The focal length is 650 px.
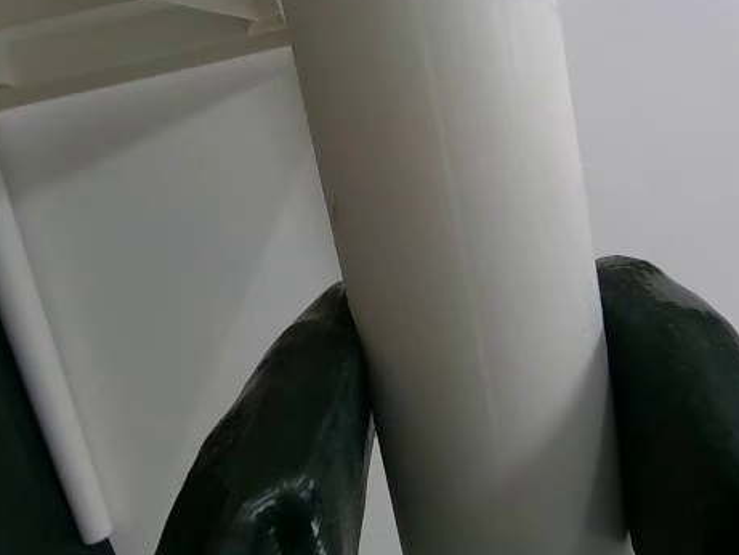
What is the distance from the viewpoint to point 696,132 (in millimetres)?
418

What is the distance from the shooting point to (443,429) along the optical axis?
7.4cm

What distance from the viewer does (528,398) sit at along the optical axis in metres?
0.070

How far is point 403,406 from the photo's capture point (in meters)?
0.076

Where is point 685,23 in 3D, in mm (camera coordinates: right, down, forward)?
(212, -171, 406)

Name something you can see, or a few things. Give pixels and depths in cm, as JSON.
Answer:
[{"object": "glossy white tube", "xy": [441, 231], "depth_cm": 6.9}]

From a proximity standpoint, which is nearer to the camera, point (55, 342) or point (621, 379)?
point (621, 379)

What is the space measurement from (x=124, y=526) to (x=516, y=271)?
2.100ft

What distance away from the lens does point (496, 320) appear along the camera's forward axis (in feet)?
0.228

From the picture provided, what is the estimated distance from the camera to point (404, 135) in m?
0.068

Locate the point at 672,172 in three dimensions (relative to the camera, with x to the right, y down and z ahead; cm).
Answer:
(20.8, -7.2, 42.4)

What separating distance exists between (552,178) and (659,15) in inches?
16.26

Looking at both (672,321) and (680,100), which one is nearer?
(672,321)

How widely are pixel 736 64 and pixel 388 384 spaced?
0.441 m

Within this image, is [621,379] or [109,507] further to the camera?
[109,507]

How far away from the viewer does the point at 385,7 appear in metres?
0.066

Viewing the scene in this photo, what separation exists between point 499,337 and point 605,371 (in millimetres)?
14

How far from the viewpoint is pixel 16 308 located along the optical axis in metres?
0.575
